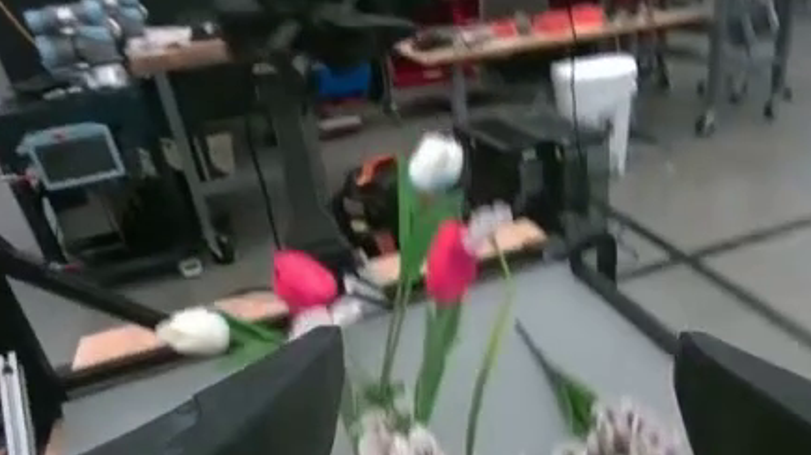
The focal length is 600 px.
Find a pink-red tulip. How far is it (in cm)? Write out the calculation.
Pixel: (306, 282)
Edges: (273, 281), (334, 281)
Size in pixels = 334 - 273 = 61 px
Actual size: about 3.9 cm
Depth = focal length * actual size / size in pixels = 600 * 3.9 / 61 = 38.4 cm
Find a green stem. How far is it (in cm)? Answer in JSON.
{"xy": [509, 297], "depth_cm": 86.0}
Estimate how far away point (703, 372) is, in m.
0.094
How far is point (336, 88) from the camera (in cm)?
424.6
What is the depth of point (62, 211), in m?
2.601
